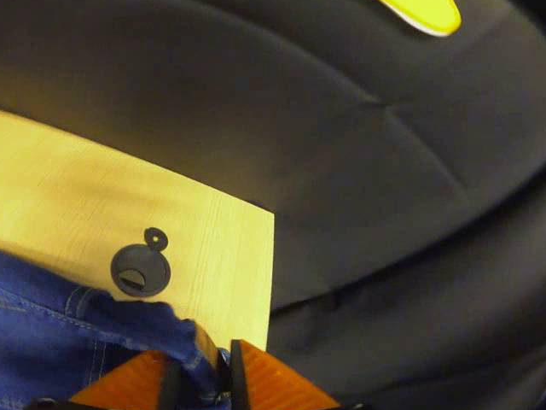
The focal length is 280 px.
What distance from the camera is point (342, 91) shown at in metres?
0.232

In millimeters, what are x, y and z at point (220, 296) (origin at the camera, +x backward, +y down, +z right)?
(-254, 104, -50)

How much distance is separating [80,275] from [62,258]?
0.025 m

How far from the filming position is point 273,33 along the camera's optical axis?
0.185 m

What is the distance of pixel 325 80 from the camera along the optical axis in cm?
22.4

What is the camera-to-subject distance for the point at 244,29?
18.1 centimetres

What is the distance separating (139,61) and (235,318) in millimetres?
298

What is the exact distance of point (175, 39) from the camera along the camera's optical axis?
0.608ft

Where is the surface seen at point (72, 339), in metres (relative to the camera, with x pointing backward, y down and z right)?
(-0.110, 0.090, -0.114)

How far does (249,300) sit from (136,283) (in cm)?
12.0

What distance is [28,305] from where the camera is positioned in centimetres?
10.0

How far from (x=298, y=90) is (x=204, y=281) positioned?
227mm

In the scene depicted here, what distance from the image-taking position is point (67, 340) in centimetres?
10.8

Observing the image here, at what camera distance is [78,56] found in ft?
0.593

